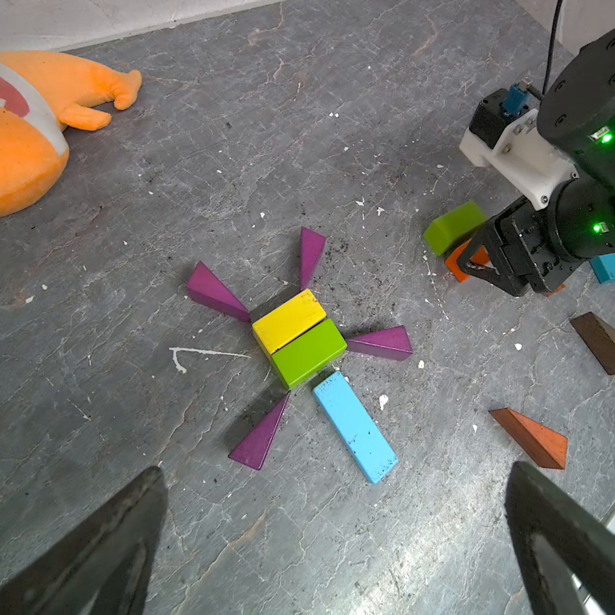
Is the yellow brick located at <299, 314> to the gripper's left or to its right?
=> Left for the yellow brick located at <299, 314>.
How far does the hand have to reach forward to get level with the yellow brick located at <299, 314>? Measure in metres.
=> 0.197 metres from the fingertips.
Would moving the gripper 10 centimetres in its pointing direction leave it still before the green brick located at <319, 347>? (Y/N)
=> Y
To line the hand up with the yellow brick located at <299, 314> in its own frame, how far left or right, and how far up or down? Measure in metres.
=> You'd move 0.032 metres to the left and 0.062 metres down.
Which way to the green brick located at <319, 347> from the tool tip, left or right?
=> Left for the green brick located at <319, 347>.
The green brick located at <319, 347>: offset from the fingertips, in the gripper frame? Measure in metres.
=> In the gripper frame, the offset from the fingertips to the green brick located at <319, 347> is 0.014 metres to the left, 0.081 metres down and 0.179 metres forward.
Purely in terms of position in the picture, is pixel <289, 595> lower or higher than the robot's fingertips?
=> In the picture, pixel <289, 595> appears lower than the robot's fingertips.
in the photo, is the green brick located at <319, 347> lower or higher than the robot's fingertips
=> In the photo, the green brick located at <319, 347> appears higher than the robot's fingertips.
